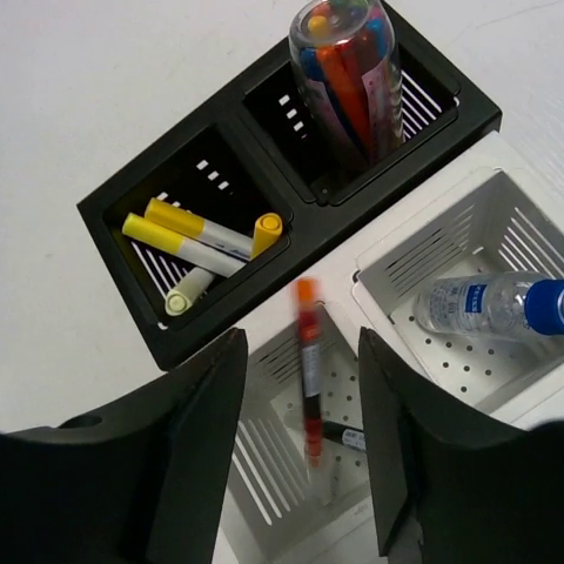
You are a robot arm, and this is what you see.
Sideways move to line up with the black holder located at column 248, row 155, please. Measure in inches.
Just about 1.2in to the left.
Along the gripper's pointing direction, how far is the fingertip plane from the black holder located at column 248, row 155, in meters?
0.109m from the fingertips.
